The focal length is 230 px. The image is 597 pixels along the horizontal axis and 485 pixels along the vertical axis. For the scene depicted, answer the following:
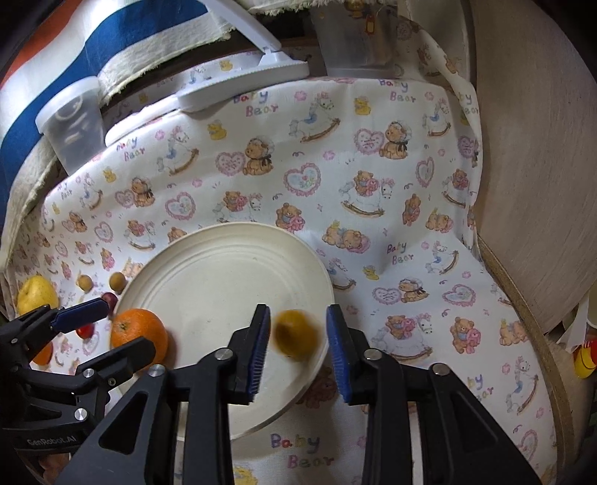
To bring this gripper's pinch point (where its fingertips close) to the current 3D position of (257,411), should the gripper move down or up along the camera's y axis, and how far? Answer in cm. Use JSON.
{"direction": "down", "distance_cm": 5.9}

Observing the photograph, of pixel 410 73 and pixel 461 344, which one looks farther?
pixel 410 73

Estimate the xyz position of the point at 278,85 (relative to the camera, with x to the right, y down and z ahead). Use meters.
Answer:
(-0.017, -0.145, 0.162)

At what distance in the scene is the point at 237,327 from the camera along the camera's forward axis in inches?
6.51

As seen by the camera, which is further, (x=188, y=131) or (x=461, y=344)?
(x=188, y=131)

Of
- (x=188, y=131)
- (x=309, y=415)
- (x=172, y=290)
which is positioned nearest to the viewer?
(x=309, y=415)

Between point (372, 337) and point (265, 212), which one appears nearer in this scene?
point (372, 337)

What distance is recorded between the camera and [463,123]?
169 millimetres

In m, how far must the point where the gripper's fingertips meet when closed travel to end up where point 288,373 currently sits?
0.04

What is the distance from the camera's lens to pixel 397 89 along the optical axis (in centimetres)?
16.1

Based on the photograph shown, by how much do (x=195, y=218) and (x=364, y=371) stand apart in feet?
0.74

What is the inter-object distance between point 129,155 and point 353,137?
0.22m

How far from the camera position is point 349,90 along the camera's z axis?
16.4cm

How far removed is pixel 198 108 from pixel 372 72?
164mm

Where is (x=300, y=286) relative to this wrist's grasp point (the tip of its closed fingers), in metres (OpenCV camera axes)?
(0.001, -0.010, 0.047)

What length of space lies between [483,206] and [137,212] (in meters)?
0.39

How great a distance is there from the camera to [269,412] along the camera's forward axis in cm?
10.4

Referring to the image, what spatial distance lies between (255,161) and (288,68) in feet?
0.32

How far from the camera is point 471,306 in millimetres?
157

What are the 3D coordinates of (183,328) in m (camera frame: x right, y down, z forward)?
(-0.097, 0.065, 0.169)

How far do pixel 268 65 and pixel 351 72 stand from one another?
0.08 meters

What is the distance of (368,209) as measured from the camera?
0.21 metres

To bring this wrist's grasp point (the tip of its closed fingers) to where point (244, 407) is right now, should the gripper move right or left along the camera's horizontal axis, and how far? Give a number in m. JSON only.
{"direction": "left", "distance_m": 0.036}

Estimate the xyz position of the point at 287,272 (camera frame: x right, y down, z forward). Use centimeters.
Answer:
(-0.9, 1.8, 18.9)

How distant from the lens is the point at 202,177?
204 mm

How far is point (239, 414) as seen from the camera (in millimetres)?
113

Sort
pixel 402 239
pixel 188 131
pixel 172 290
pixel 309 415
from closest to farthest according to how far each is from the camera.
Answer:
pixel 309 415
pixel 188 131
pixel 172 290
pixel 402 239
